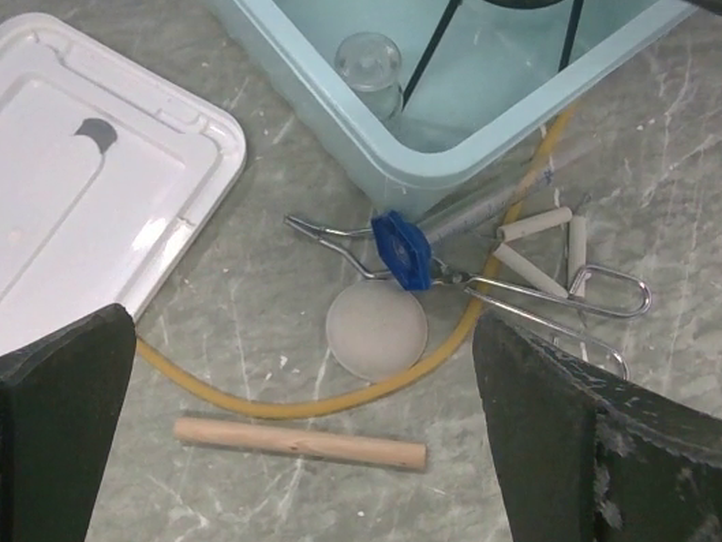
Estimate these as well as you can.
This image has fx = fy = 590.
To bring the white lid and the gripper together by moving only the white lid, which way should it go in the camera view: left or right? right
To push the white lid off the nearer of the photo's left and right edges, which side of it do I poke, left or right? right
